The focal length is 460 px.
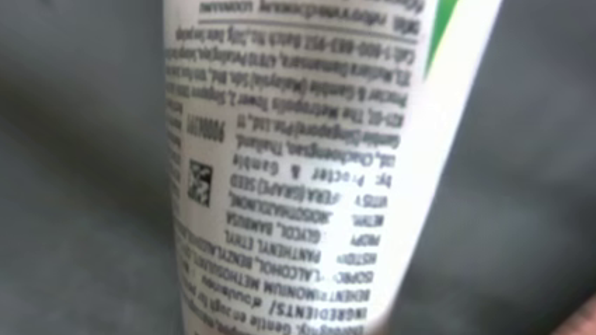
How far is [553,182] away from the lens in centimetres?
12.5

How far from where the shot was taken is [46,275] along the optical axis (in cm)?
11.7

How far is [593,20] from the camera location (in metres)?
0.12

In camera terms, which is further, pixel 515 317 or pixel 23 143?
pixel 515 317

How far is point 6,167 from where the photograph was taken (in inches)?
4.25

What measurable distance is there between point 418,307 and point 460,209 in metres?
0.03

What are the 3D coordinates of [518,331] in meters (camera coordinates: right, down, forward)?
(0.062, 0.046, 0.132)

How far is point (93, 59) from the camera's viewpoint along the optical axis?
4.10 inches

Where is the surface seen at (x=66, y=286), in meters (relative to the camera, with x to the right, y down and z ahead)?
(-0.063, 0.033, 0.118)

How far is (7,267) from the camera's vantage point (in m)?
0.12

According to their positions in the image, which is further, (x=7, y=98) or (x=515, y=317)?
(x=515, y=317)

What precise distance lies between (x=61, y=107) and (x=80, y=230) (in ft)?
0.11

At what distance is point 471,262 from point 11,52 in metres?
0.13

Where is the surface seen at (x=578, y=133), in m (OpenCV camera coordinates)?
(0.071, -0.008, 0.123)

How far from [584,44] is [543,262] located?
0.06 meters

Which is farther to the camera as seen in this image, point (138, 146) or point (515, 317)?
point (515, 317)

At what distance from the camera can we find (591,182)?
0.412 ft

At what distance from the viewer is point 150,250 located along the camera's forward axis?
0.387 ft

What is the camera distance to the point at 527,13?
0.11 metres

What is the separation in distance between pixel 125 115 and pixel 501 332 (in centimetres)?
11.8

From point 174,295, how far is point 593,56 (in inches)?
4.84
